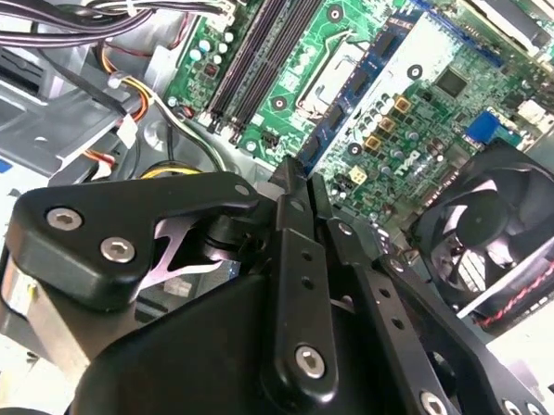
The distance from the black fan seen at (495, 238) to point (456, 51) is 14.4 cm.
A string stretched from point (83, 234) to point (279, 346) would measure 4.4 cm.
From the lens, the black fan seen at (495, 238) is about 21.9 cm away.
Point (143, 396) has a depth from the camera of 5.4 cm.
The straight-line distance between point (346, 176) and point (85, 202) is 26.8 cm.
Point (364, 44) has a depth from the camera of 26.6 cm.
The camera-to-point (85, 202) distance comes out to 7.8 cm.
